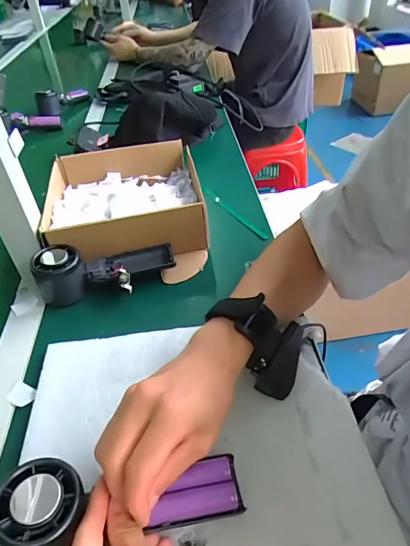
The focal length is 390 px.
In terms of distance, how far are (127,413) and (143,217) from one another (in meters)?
0.271

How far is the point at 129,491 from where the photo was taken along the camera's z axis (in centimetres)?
23.8

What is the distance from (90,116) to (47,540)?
1.018 meters

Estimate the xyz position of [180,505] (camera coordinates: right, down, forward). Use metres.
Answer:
(-0.017, 0.162, 0.273)

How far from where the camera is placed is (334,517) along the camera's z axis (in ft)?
0.916

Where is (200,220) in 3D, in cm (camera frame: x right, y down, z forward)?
(-0.5, -6.7, 49.8)

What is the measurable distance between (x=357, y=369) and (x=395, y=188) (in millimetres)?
1055

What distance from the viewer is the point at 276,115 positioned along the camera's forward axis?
1.351m

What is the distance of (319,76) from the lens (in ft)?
5.476

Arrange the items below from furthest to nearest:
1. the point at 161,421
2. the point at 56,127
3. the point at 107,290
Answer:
the point at 56,127 → the point at 107,290 → the point at 161,421

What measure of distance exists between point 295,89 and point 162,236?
3.531 feet

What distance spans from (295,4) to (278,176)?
0.803 metres

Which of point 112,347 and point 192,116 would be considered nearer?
point 112,347

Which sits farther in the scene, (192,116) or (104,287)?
(192,116)

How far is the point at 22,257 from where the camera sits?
0.494 m

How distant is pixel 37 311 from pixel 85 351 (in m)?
0.110

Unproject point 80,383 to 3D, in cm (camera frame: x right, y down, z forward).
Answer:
(-12.0, 10.6, 37.6)

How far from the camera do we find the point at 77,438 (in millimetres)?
333

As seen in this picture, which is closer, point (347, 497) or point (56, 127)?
point (347, 497)

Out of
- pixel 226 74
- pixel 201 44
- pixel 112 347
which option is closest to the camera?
pixel 112 347

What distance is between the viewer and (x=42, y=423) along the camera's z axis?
0.341m

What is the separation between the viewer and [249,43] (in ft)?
3.989

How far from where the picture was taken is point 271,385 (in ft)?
1.166
